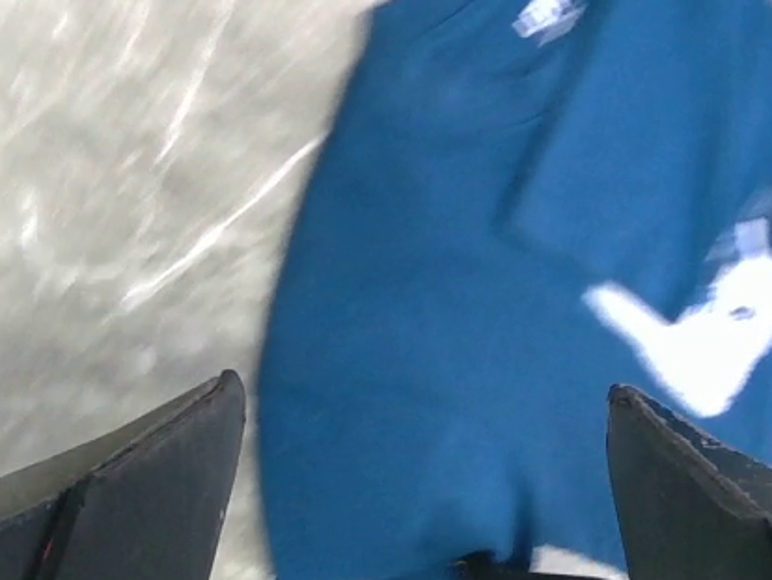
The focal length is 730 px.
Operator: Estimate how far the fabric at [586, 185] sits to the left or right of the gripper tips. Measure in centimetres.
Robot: right by 7.0 cm
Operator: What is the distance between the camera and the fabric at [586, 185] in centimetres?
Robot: 36.1 cm
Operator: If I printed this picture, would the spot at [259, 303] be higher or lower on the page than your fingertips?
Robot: higher
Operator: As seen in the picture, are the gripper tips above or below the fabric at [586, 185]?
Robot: below
